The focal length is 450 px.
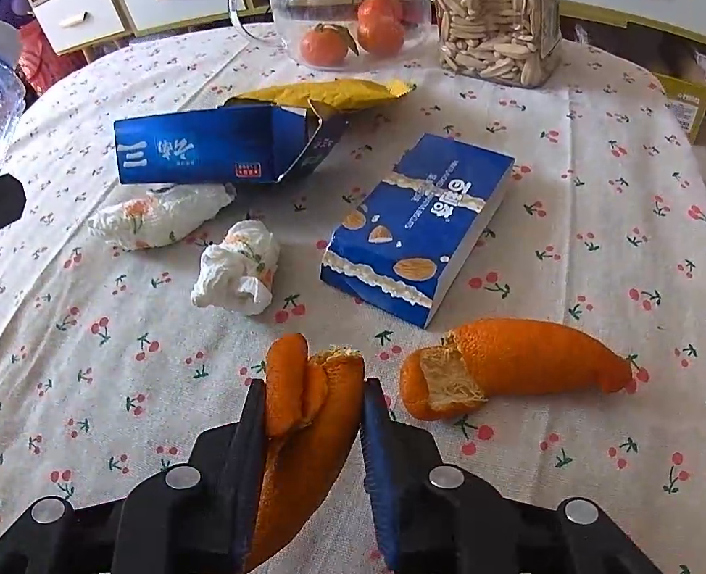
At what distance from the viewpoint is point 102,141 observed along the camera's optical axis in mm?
339

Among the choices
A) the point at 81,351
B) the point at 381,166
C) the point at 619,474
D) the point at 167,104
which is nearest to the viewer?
the point at 619,474

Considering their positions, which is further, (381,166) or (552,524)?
(381,166)

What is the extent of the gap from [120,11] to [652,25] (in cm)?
126.5

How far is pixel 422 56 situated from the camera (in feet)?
1.09

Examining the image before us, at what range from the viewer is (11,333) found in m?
0.22

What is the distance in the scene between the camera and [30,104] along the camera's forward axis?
1.31m

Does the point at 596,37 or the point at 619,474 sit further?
the point at 596,37

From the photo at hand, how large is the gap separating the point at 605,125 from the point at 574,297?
0.15 m

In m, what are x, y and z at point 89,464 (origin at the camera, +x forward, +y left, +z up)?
(0.171, 0.122, -0.084)

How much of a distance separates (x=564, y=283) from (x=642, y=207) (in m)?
0.08

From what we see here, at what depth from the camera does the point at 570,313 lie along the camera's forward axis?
18.3 centimetres

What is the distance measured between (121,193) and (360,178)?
0.17m

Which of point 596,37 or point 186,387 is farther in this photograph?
point 596,37

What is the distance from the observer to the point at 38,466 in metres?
0.17

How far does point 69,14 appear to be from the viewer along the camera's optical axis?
0.94 metres

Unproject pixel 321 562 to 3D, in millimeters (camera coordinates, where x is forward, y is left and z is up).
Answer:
(139, 10, -99)

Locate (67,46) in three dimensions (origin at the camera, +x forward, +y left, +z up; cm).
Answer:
(104.6, 88.3, 76.5)

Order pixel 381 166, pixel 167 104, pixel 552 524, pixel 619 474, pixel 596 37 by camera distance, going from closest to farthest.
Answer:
pixel 552 524, pixel 619 474, pixel 381 166, pixel 167 104, pixel 596 37

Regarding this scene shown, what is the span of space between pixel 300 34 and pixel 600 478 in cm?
36.6

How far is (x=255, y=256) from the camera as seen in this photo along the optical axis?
0.20 meters

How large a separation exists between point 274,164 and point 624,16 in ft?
2.70

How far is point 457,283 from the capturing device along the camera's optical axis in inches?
7.99
